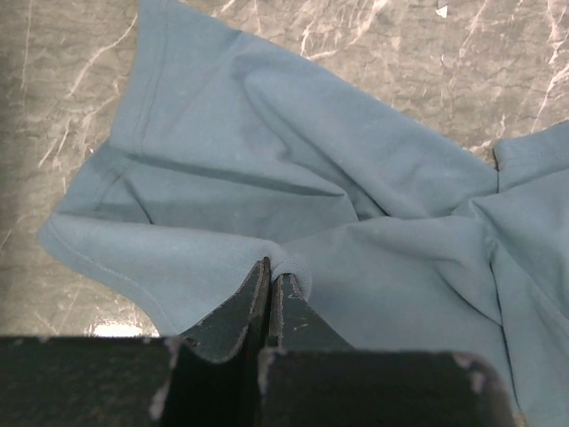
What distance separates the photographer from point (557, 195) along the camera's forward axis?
0.883ft

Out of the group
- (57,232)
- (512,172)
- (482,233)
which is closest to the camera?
(57,232)

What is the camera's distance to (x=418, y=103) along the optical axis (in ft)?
1.000

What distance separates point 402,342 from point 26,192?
0.287 m

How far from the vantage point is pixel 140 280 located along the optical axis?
24.2cm

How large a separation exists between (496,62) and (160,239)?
0.288 m

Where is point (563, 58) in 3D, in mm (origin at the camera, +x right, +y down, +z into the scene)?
(225, -124, 314)

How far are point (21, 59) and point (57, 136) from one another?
2.52 inches

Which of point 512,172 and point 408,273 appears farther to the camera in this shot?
point 512,172

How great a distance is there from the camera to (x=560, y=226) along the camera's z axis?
259 millimetres

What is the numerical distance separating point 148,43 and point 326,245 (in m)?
0.195

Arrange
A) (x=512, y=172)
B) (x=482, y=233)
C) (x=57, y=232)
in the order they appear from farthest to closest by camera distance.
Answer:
1. (x=512, y=172)
2. (x=482, y=233)
3. (x=57, y=232)

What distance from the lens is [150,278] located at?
0.238 m

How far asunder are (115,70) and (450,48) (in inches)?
10.19

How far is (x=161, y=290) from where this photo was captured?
241 mm

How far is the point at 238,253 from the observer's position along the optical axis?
20.5 cm

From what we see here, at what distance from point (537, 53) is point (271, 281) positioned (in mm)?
318

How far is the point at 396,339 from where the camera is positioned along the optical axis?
0.266m

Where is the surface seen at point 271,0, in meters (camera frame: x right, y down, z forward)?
(-0.010, -0.164, 0.308)

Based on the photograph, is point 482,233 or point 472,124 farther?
point 472,124

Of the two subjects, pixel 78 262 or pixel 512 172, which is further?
pixel 512 172

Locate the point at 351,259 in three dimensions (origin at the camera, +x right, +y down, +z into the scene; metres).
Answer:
(0.045, 0.031, 0.265)

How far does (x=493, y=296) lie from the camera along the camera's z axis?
264 millimetres
